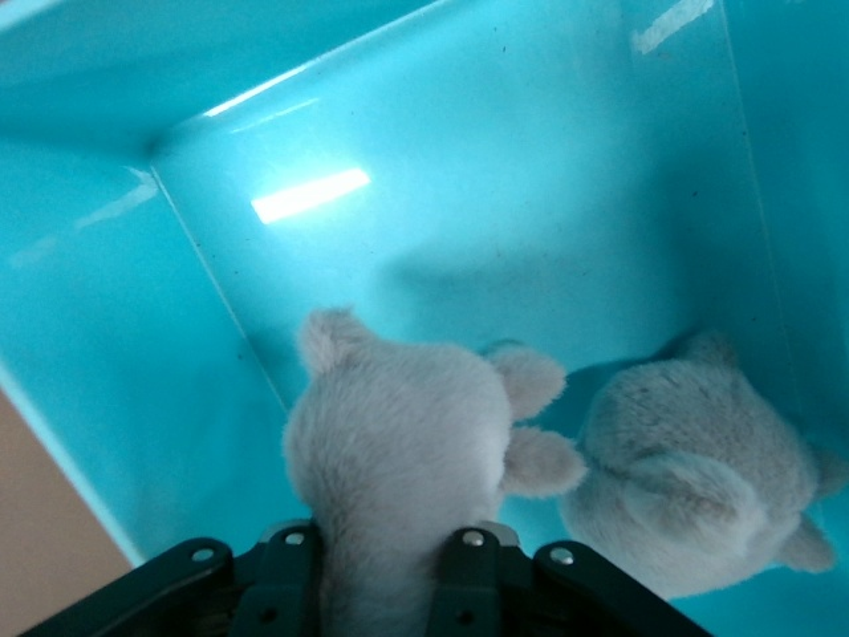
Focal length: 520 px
**The gripper needs to line up with the blue container at [588, 179]; what side-to-side move does that take? In cm, please.**
Looks like 7.3 cm to the right.

**The gripper needs to line up with the plush toy at [407, 451]; what side-to-side move does that take? In cm, please.**
Looks like 0.6 cm to the right.

**Find how much the blue container at [588, 179] is above or below the end effector axis, per the wrist camera. In cm, please.**
11.5 cm up.

**From the camera's perspective on the wrist, up or down to point at the plush toy at [407, 451]?**
Up, in the camera frame.

